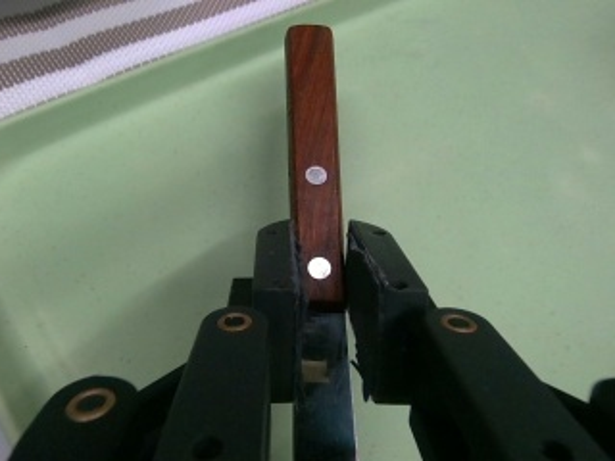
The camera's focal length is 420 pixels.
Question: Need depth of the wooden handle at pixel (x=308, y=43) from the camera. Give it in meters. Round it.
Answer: 0.12 m

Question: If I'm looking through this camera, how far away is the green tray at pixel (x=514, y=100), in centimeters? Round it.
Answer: 19 cm

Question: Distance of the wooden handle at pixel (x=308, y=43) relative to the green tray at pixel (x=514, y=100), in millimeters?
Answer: 120 mm

